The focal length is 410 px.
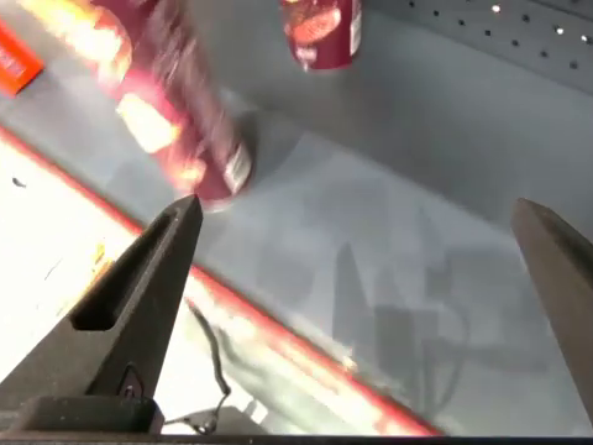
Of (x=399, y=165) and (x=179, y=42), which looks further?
(x=399, y=165)

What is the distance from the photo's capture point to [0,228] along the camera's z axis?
0.384 m

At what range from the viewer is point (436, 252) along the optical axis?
304 mm

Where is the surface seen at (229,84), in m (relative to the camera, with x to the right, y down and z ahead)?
(-0.065, -0.134, 0.398)

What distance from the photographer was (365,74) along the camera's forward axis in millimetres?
385

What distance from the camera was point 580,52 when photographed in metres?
0.303

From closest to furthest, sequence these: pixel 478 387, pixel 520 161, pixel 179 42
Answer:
pixel 179 42
pixel 478 387
pixel 520 161

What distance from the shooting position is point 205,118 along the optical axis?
0.249 meters

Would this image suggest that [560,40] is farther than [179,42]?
Yes

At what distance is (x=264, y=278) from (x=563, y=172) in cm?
26.4

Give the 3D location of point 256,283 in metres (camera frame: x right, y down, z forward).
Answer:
(-0.030, 0.047, 0.310)

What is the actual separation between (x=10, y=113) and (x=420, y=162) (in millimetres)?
395

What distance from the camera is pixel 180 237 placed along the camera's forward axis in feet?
0.361

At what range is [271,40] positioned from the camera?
419mm

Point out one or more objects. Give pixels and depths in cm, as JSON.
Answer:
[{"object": "red shelf lip", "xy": [246, 322], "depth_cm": 30.4}]

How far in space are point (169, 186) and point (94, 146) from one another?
0.089 m

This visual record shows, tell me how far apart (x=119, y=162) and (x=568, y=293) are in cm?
36.5

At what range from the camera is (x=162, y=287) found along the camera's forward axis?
0.098 metres
